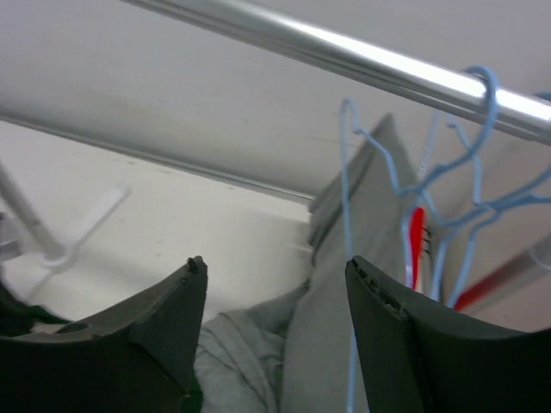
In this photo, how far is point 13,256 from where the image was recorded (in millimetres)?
350

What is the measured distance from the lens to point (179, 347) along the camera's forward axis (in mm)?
105

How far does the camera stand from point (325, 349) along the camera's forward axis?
0.40 metres

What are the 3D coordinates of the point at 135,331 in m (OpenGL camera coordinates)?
(-0.032, -0.027, -0.074)

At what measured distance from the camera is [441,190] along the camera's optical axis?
735mm

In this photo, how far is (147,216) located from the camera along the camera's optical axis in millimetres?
686

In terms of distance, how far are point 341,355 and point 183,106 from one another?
0.55 metres

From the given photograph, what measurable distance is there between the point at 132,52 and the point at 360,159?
465 millimetres

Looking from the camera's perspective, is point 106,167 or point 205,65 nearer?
point 205,65

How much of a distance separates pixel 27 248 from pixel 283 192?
0.51 meters

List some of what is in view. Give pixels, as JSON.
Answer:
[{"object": "red hanger", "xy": [417, 234]}]

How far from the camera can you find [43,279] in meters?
0.57

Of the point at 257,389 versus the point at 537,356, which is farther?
the point at 257,389

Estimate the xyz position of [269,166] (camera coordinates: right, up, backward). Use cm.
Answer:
(-2.4, 9.6, -76.9)

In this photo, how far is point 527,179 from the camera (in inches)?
22.60

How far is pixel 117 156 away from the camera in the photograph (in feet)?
2.48

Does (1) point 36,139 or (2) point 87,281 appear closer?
(2) point 87,281

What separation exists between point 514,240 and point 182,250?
0.60 meters
